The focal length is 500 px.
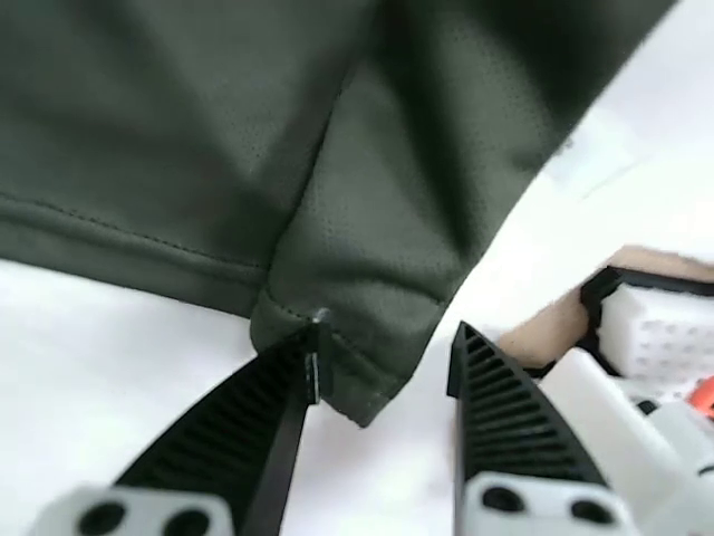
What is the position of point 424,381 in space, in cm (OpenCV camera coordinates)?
(2.5, 4.2, 18.7)

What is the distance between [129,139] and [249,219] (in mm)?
35

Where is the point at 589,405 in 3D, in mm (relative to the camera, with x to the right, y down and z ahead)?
(72, 42, 155)

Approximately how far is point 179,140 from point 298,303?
0.051 metres

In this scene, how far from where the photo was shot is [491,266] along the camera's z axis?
168mm

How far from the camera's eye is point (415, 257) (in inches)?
5.26

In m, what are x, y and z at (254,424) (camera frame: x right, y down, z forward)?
(-0.019, 0.030, 0.096)

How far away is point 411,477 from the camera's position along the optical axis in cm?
21.4

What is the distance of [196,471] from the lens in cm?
8.4

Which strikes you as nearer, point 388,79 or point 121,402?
point 388,79

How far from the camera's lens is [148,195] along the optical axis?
13.1cm

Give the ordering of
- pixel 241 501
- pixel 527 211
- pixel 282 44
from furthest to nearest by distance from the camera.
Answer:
1. pixel 527 211
2. pixel 282 44
3. pixel 241 501

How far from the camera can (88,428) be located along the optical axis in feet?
0.539

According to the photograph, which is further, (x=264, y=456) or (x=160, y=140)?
(x=160, y=140)

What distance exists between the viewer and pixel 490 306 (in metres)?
0.177

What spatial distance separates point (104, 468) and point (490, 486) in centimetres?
14.9

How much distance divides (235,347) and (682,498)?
127 millimetres

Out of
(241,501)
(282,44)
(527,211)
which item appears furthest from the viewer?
(527,211)

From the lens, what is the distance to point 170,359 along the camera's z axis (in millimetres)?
158

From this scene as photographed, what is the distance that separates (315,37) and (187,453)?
9.4 cm

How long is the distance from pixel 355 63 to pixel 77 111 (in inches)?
2.61

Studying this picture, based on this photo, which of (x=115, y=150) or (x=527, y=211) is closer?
(x=115, y=150)

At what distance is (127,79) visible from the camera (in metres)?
0.116
